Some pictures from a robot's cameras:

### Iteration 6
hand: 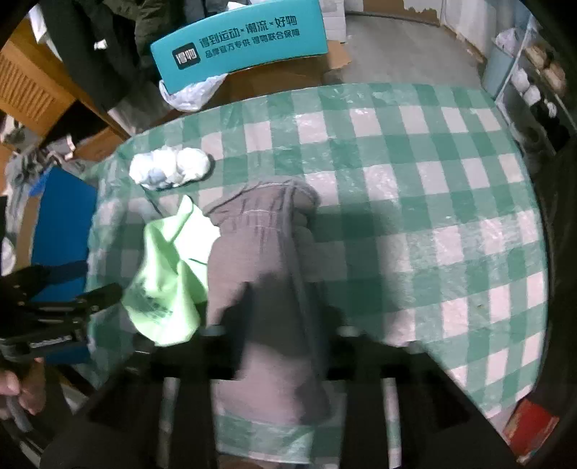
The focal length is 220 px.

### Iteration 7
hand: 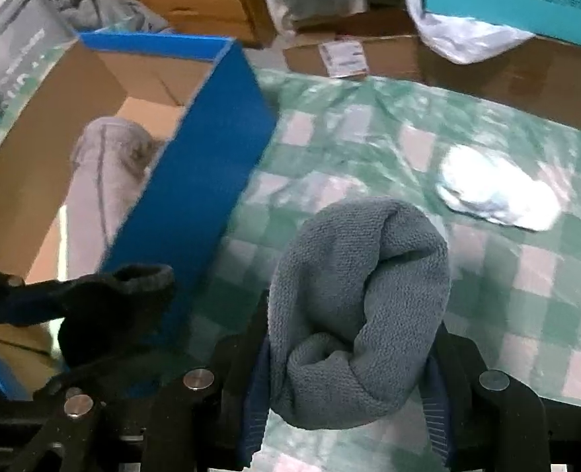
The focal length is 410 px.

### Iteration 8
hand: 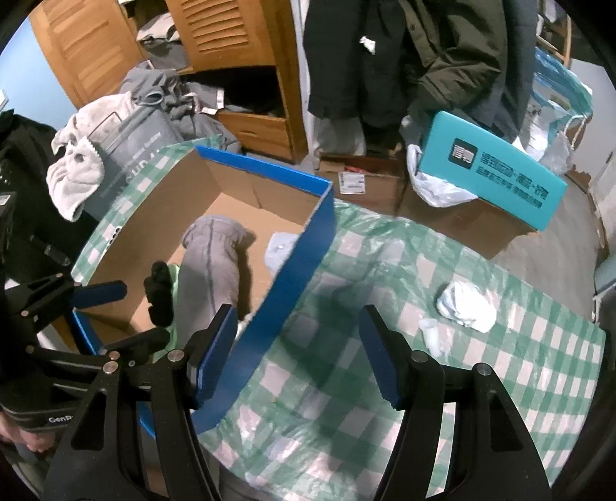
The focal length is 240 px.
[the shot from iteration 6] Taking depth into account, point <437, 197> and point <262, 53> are 38.6 cm apart.
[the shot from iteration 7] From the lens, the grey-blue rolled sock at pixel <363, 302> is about 10.1 cm away.

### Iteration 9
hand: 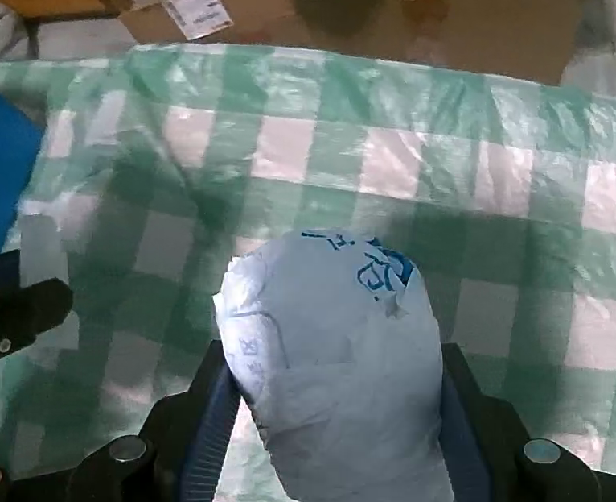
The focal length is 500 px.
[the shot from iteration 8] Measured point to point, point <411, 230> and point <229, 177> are 26.6 cm apart.
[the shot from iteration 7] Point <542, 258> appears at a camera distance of 26.2 cm.
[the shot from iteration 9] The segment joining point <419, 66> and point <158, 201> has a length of 15.9 cm.
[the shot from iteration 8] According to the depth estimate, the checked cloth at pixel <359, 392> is 22.2 cm from the camera.
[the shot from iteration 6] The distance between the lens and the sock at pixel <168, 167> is 20.6 cm.
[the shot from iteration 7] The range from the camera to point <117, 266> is 23.5 cm.
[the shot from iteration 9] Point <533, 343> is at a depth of 22.1 cm.
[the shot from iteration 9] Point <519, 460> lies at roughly 7.0 cm from the camera.
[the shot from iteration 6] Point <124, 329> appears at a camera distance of 20.7 cm.
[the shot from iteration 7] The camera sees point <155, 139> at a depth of 40.5 cm.
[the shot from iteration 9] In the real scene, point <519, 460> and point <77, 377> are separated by 24.4 cm, point to point.
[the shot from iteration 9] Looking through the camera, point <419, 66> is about 24.2 cm away.
